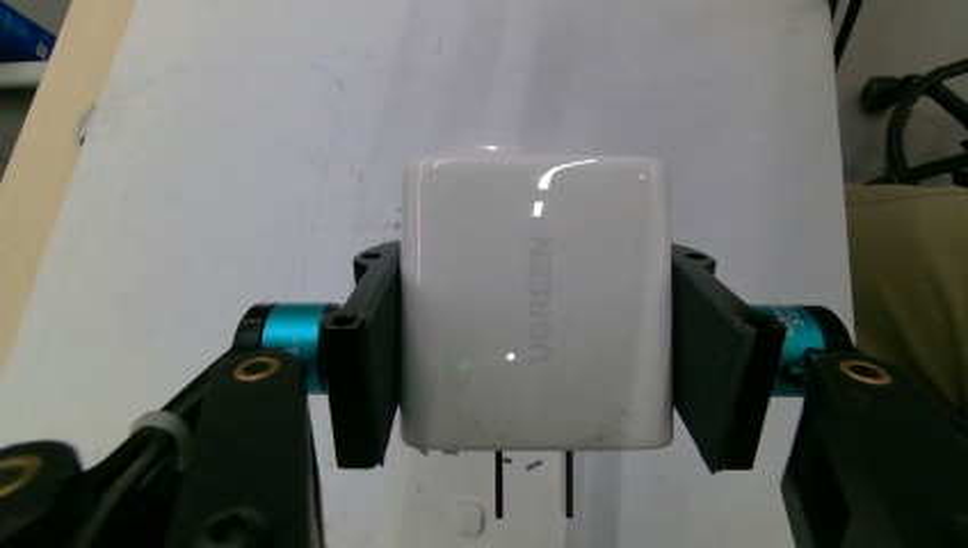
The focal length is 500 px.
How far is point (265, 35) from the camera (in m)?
0.371
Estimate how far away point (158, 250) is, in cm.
32.7
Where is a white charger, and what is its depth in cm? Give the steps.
Position in the image: (535, 261)
Edge pixels: (536, 156), (536, 448)
Apparent span = 448 - 156 = 292 px
Physical span ≈ 5.4 cm
Depth = focal length · physical span / apparent span = 500 · 5.4 / 292 = 9.2 cm
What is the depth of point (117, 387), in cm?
30.1
